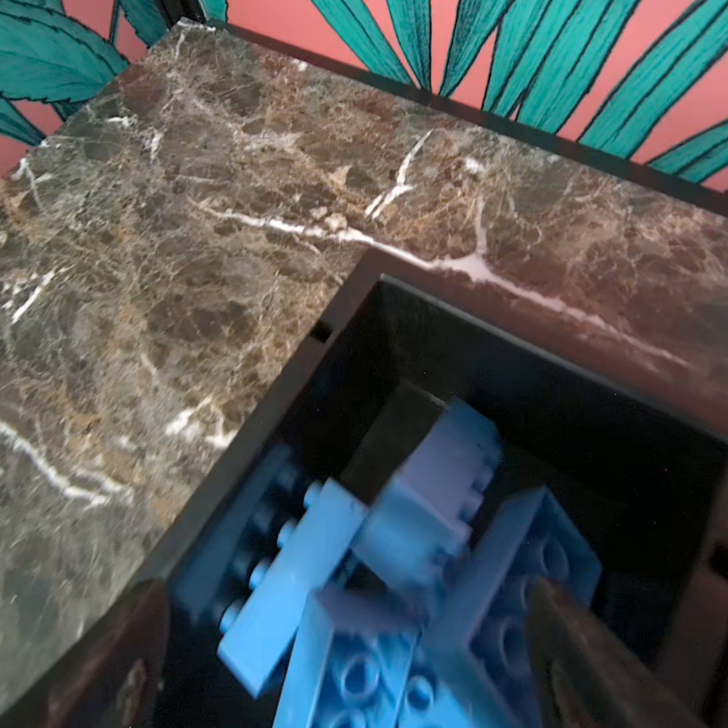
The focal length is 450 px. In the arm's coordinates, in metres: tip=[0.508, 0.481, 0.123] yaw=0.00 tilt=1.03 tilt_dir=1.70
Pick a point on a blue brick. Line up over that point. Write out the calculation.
Blue brick: pixel (260, 625)
Where the gripper would land: (371, 614)
Gap right in the picture: about -0.039 m
Gap up in the picture: about -0.002 m
Picture right, in the arm's axes = (cos(yaw), sin(yaw)) = (cos(0.00), sin(0.00)) = (1.000, 0.000)
Picture up, in the arm's axes = (-sin(yaw), cos(yaw)) = (0.000, 1.000)
Move = gap right * picture right + gap up * picture up = -0.039 * (1.000, 0.000) + (-0.002) * (0.000, 1.000) = (-0.039, -0.002) m
New position = tip + move = (0.508, 0.481) + (-0.039, -0.002) = (0.469, 0.479) m
Distance to move = sqrt((-0.039)^2 + (-0.002)^2) = 0.039 m
Lined up before the move (within 0.02 m)? 0.039 >= 0.02, so no
